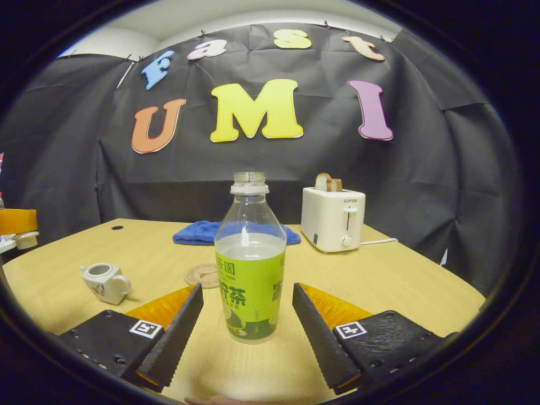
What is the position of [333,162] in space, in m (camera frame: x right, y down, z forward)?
(0.235, -0.164, 0.617)

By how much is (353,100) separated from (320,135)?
23.3 cm

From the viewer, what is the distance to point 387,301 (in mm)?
208

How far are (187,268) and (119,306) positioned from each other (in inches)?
7.36

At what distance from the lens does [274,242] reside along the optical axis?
14.3 centimetres

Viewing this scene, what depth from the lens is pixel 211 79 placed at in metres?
0.62

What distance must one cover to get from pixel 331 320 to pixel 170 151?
2.771 feet

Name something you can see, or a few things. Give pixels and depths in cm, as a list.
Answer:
- bottle [250,264]: 13.1 cm

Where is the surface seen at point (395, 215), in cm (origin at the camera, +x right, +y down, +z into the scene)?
(50.3, 5.2, 59.1)

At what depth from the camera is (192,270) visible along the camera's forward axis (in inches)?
12.81

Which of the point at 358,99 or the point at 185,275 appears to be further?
the point at 358,99

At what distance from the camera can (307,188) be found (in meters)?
0.60

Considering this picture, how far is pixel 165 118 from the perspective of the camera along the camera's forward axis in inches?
26.82

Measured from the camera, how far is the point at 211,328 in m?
0.17

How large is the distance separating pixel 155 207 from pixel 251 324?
80.1cm

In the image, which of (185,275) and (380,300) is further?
(185,275)

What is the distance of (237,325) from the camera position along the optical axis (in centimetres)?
14.4

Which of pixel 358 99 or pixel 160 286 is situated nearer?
pixel 160 286
